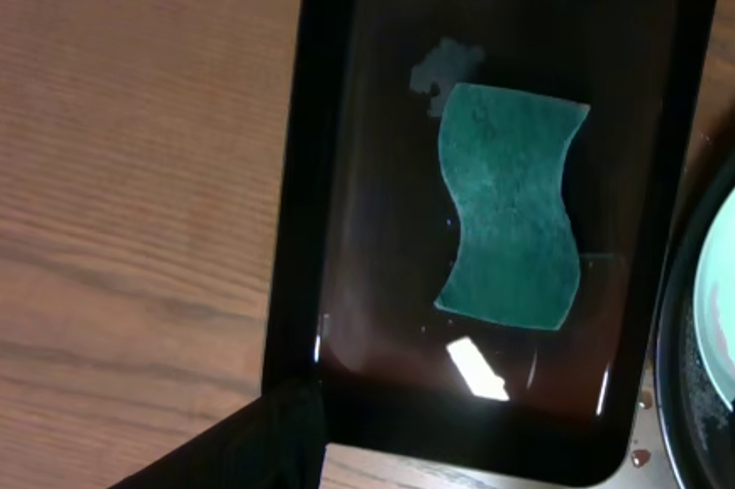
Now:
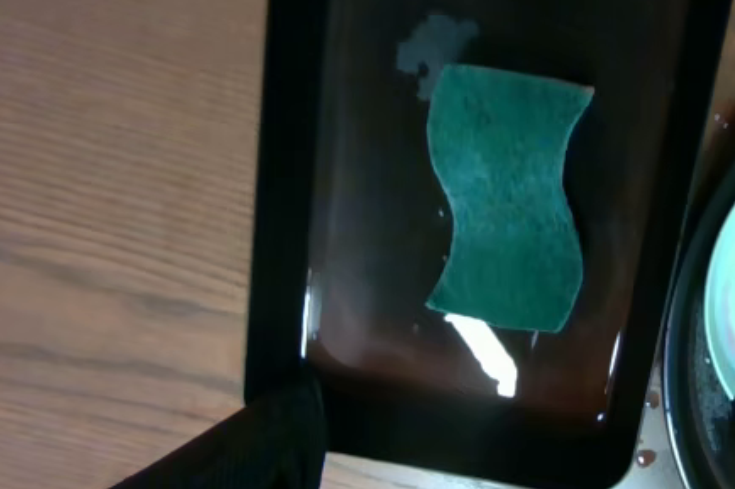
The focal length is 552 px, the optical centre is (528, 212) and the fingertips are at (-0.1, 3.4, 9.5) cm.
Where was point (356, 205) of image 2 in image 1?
[369, 213]
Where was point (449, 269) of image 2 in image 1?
[456, 272]
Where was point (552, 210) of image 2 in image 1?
[552, 216]
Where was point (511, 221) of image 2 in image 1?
[514, 226]
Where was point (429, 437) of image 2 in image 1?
[430, 432]
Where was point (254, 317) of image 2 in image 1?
[273, 317]
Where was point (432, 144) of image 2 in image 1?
[443, 156]
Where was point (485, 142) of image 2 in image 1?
[491, 153]
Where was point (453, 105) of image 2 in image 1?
[462, 119]
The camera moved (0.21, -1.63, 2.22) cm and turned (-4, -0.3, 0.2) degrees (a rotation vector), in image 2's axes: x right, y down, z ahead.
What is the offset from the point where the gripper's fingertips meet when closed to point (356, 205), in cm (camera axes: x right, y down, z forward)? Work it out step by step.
Match in image 1: (369, 213)
Lens distortion: small
With the camera's turn undone = (369, 213) rotated by (4, 0.3, -0.2) degrees = (372, 175)
Parallax in y = 175 - 205 = -30 px
Pixels from centre = 175 - 212 = -37 px
Depth = (focal length · move down - pixels from centre · move ahead) / parallax = (552 · (-1.63) - (-37) · 2.22) / (-30) = (-899.76 - (-82.14)) / (-30) = -817.62 / (-30) = 27.3 cm
Right of the camera = (x - centre x) · depth / focal length = (356 - 528) · 27.3 / 552 = -8.5 cm
Down from the camera = (y - centre y) · depth / focal length = (205 - 212) · 27.3 / 552 = -0.3 cm
From the fingertips = (right, down, depth) - fingertips = (-8.5, -0.3, 27.3) - (-0.1, 3.4, 9.5) = (-8.4, -3.7, 17.8) cm
Would closing now pinch that exact spot? no
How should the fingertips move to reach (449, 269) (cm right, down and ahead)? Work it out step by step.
Match in image 1: (456, 272)
Lens distortion: small
With the camera's turn undone = (456, 272) rotated by (4, 0.3, -0.2) degrees = (459, 233)
Parallax in y = 233 - 269 = -36 px
Pixels from centre = 233 - 212 = 21 px
Depth = (focal length · move down - pixels from centre · move ahead) / parallax = (552 · (-1.63) - 21 · 2.22) / (-36) = (-899.76 - 46.62) / (-36) = -946.38 / (-36) = 26.3 cm
Right of the camera = (x - centre x) · depth / focal length = (449 - 528) · 26.3 / 552 = -3.8 cm
Down from the camera = (y - centre y) · depth / focal length = (269 - 212) · 26.3 / 552 = 2.7 cm
From the fingertips = (right, down, depth) - fingertips = (-3.8, 2.7, 26.3) - (-0.1, 3.4, 9.5) = (-3.7, -0.7, 16.8) cm
Would closing now pinch that exact spot? no
